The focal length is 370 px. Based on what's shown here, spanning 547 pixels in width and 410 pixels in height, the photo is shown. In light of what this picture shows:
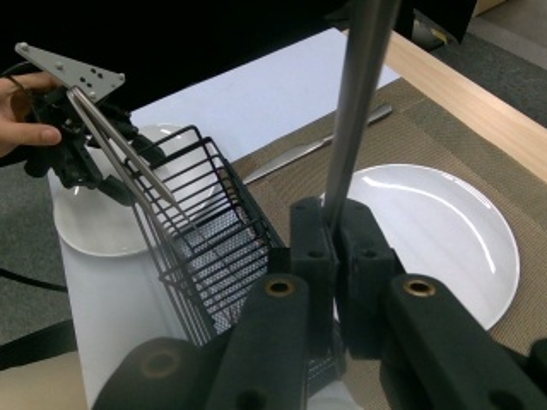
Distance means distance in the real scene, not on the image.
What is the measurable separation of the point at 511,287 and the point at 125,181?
0.34m

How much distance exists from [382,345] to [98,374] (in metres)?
0.35

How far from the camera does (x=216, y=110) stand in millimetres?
550

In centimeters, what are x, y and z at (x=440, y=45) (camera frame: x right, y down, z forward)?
(72.1, -69.0, 155.9)

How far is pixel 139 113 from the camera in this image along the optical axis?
1.886 feet

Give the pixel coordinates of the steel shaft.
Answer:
(358,111)

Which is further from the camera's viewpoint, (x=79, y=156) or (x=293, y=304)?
(x=79, y=156)

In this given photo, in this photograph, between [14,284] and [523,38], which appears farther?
[523,38]

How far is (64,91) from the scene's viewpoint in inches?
14.04

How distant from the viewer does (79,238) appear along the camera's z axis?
16.95 inches

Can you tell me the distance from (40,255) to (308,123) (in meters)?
1.20

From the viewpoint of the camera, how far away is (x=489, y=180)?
398 mm

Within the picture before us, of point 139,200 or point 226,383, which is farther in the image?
point 139,200

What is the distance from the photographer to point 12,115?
1.229 ft

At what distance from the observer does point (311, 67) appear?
0.57m

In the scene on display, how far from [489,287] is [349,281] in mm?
305

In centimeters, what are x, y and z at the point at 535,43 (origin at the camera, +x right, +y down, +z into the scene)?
(110.6, -68.1, 149.5)

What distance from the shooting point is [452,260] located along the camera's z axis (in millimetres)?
347
